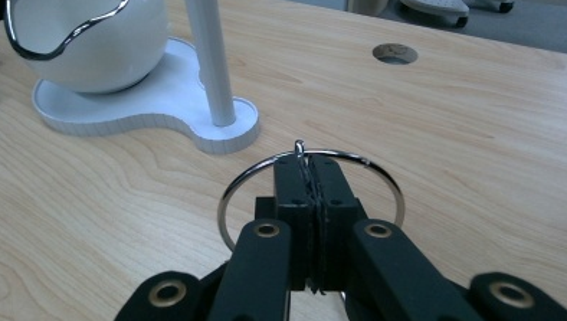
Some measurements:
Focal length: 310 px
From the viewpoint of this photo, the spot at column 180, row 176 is 236 mm away.
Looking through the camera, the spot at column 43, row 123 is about 287 mm away.
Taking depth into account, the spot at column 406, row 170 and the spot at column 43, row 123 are 325 mm apart.
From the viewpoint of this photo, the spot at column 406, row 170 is 234 mm away.
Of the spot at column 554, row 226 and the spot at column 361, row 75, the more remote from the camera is the spot at column 361, row 75.
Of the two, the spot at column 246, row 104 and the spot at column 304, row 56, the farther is the spot at column 304, row 56.
